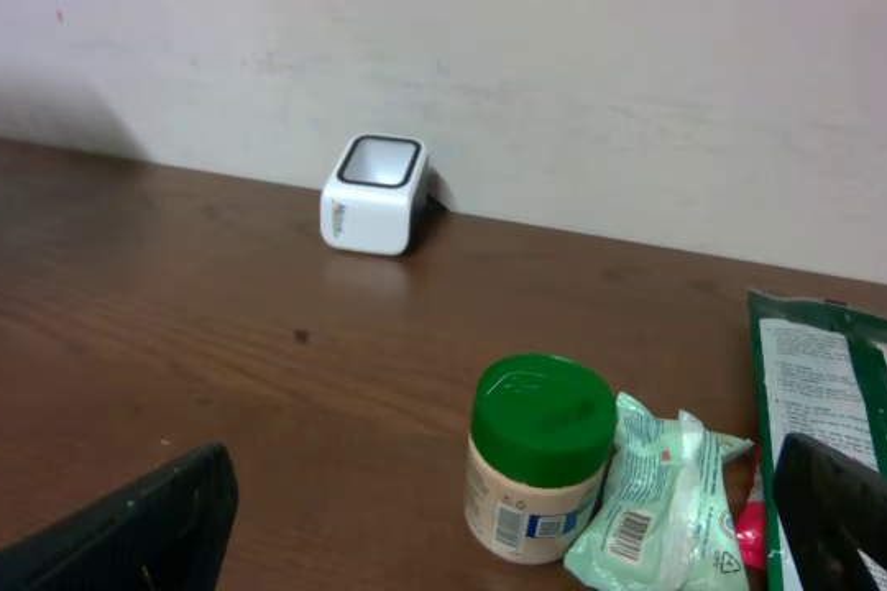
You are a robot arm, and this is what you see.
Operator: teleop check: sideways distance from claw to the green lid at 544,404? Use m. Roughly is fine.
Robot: right: 0.02 m
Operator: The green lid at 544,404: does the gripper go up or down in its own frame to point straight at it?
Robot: down
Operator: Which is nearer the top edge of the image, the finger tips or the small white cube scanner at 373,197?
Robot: the small white cube scanner at 373,197
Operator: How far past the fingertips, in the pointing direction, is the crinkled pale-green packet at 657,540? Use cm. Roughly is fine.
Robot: 11 cm
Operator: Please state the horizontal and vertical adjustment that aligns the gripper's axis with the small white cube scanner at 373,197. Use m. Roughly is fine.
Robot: left: 0.12 m, down: 0.06 m
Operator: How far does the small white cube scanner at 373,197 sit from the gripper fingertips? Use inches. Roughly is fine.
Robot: 17 in
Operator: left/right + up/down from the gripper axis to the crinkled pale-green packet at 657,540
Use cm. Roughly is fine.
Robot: right: 7 cm, down: 14 cm
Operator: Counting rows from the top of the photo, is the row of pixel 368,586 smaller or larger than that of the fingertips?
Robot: larger
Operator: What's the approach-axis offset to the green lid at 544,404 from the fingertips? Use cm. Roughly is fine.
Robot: 12 cm
